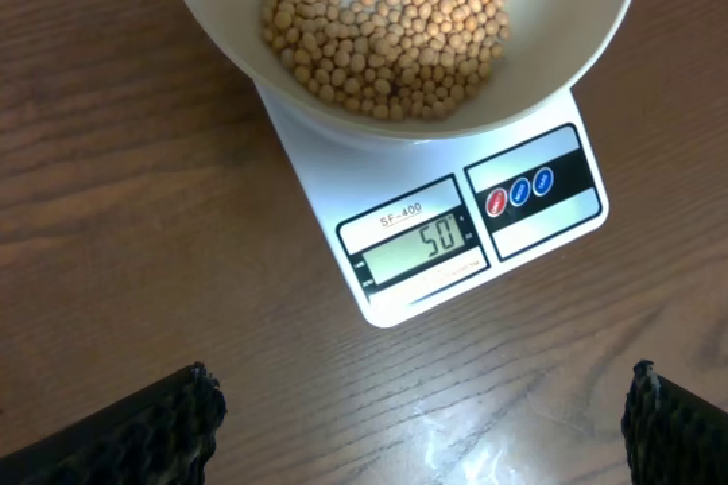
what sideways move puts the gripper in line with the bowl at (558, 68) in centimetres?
5.1cm right
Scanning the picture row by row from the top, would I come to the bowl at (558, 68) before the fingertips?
yes
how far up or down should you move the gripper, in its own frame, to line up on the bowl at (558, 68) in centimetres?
5.9cm up
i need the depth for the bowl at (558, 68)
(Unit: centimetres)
approximately 16.7cm
